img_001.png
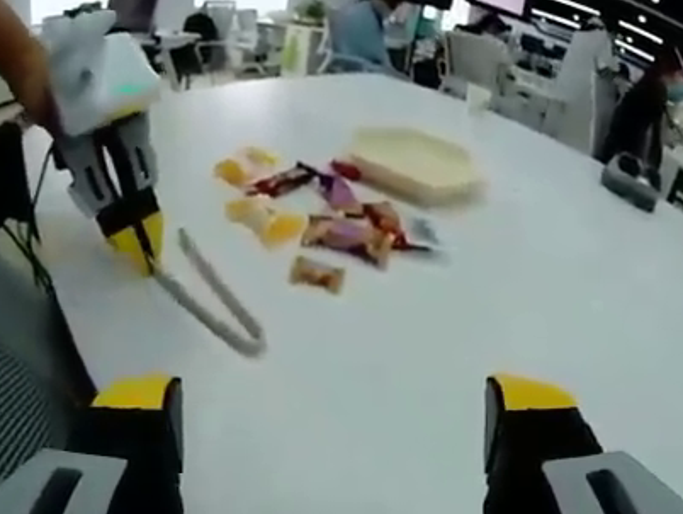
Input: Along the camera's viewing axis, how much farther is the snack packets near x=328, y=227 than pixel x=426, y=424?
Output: Approximately 128 millimetres.
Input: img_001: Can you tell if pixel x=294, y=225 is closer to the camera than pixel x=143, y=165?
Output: No.
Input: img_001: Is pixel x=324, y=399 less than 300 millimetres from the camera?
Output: Yes.
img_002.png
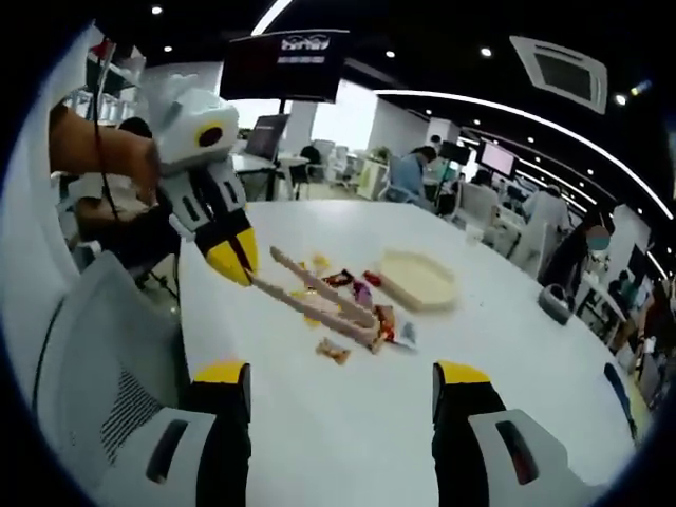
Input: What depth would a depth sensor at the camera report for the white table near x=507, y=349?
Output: Approximately 359 millimetres.
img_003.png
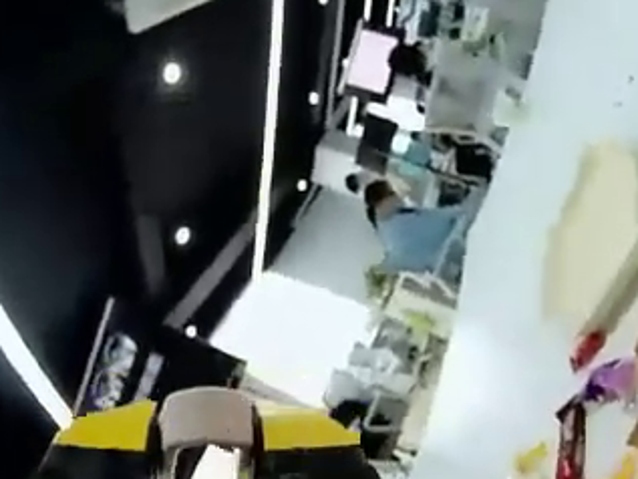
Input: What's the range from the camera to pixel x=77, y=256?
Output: Approximately 2493 millimetres.
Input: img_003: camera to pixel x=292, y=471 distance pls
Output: Approximately 79 millimetres.
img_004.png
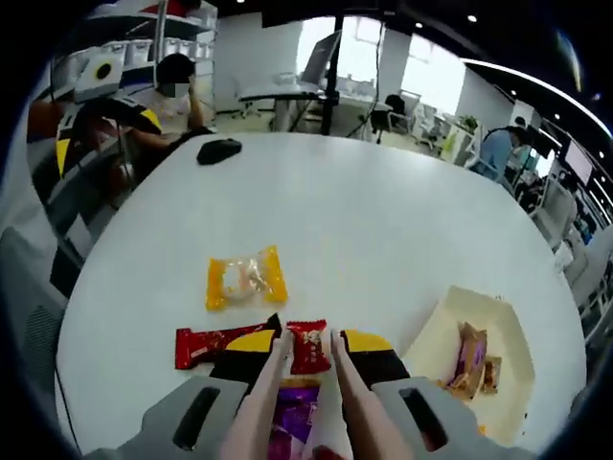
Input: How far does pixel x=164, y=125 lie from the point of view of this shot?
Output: Approximately 772 millimetres.
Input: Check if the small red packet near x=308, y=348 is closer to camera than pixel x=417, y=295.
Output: Yes.
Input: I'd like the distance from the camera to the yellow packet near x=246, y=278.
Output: Approximately 167 millimetres.
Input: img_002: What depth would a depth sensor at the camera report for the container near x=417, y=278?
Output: Approximately 516 millimetres.
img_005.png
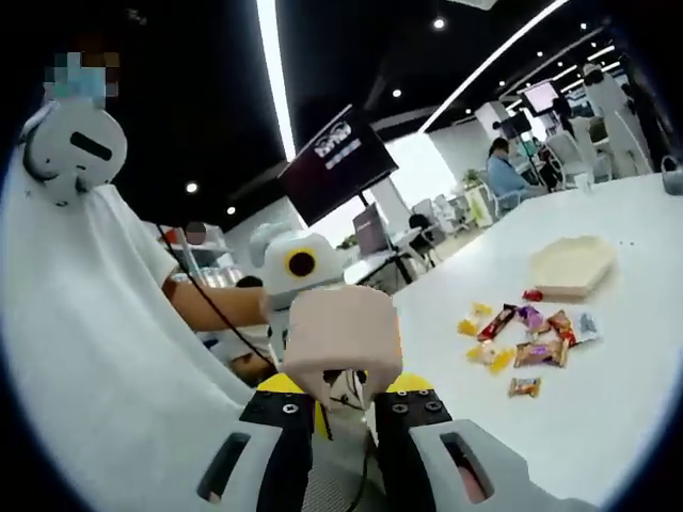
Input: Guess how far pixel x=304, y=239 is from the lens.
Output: Approximately 191 millimetres.
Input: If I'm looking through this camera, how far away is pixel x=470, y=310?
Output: Approximately 432 millimetres.
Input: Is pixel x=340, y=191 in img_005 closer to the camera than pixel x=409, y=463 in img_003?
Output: Yes.
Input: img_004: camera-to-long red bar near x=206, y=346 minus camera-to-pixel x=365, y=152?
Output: Approximately -322 millimetres.
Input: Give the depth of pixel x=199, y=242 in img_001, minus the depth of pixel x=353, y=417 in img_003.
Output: -2176 millimetres.
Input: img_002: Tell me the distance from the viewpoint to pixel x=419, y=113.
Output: Approximately 4873 millimetres.
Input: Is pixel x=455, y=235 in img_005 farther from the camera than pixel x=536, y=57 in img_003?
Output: Yes.
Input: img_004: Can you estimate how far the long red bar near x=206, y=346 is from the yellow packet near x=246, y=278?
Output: Approximately 69 millimetres.
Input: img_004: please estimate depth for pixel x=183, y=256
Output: Approximately 192 millimetres.
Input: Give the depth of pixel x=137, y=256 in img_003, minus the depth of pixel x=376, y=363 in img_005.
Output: 3119 millimetres.
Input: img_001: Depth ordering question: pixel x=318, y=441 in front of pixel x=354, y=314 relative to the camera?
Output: Yes.
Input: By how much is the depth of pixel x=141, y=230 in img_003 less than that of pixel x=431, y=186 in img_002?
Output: 766 millimetres.
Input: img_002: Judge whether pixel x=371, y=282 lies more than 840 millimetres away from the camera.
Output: No.
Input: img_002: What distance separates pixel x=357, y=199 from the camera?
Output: Approximately 3971 millimetres.
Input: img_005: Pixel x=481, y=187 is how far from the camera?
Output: Approximately 3140 millimetres.
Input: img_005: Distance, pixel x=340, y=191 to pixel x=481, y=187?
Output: Approximately 3267 millimetres.
